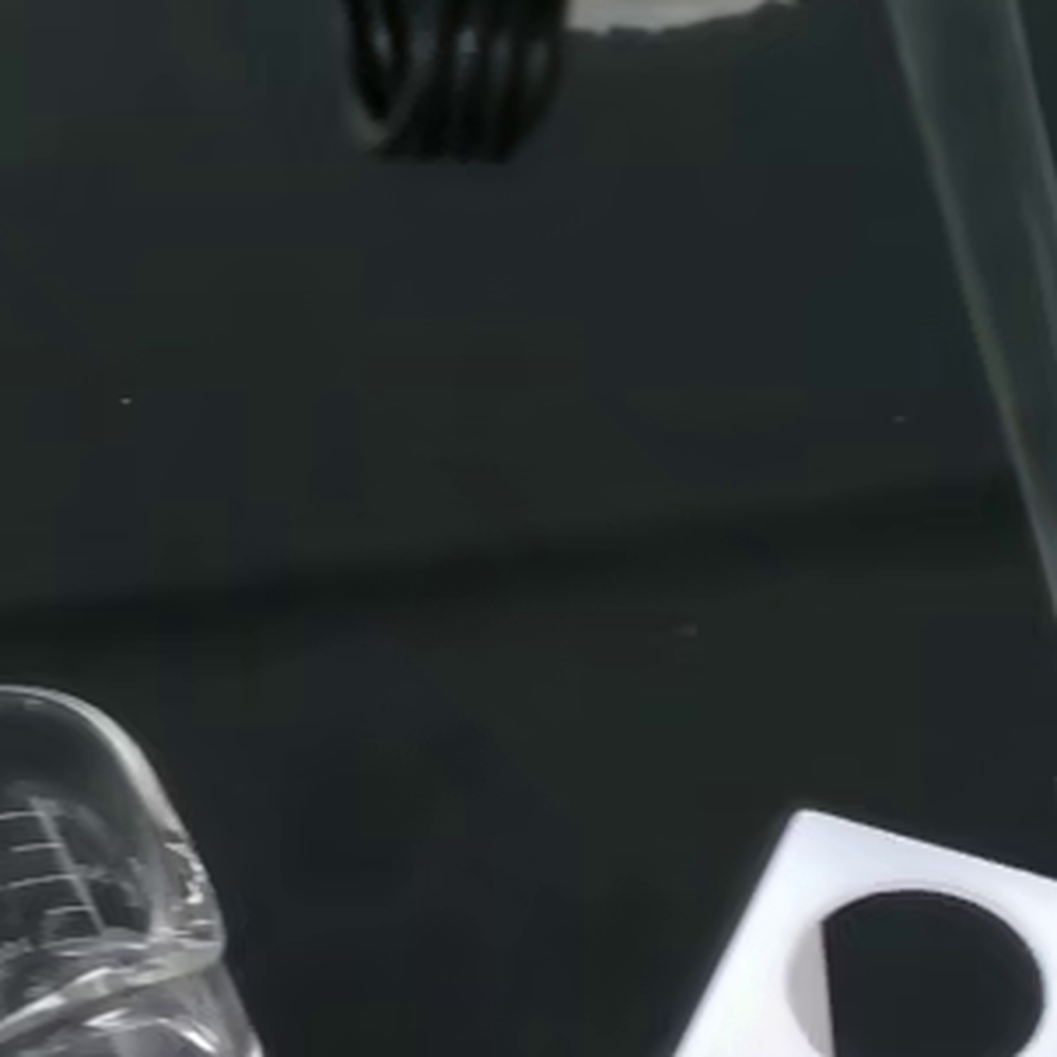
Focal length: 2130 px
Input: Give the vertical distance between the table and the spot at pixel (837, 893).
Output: around 8.6 cm
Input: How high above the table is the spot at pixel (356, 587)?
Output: around 0.0 cm
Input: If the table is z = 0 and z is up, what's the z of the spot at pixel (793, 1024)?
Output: around 8.7 cm
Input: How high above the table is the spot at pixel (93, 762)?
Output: around 9.0 cm
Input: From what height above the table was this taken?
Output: around 32.1 cm
